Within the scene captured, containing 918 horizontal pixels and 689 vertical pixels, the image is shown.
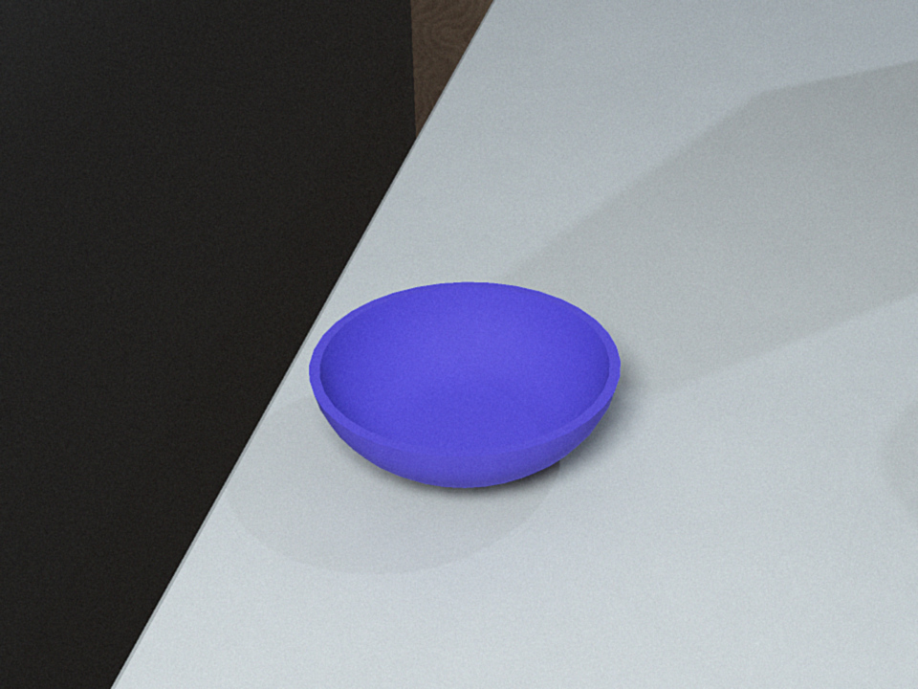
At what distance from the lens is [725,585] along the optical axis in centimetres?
45.3

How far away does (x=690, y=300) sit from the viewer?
1.861ft

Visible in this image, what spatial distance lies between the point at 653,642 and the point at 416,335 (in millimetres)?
132

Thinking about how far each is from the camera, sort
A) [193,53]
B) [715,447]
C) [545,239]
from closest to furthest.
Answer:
[715,447] < [545,239] < [193,53]

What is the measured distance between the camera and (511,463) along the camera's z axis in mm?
463

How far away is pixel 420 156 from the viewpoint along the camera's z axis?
0.65 m

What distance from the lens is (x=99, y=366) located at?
0.74 m

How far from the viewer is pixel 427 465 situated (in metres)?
0.46

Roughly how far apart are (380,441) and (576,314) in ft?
0.26

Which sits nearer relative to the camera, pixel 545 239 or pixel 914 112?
pixel 545 239

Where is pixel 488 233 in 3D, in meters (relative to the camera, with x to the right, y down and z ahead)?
(0.010, -0.037, 0.605)

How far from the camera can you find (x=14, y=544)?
0.68m

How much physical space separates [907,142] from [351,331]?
250mm

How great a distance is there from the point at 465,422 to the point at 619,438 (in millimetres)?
44

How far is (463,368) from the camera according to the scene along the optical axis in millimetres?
527

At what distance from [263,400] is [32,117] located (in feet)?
1.08

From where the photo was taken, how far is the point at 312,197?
100.8 centimetres

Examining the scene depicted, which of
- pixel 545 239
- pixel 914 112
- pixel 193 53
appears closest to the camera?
pixel 545 239

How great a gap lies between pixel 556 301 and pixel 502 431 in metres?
0.04

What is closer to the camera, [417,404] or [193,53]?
[417,404]

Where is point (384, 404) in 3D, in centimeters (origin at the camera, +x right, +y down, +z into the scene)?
(-2.1, 1.7, 51.4)

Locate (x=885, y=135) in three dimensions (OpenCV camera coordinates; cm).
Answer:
(15.7, -7.7, 65.9)
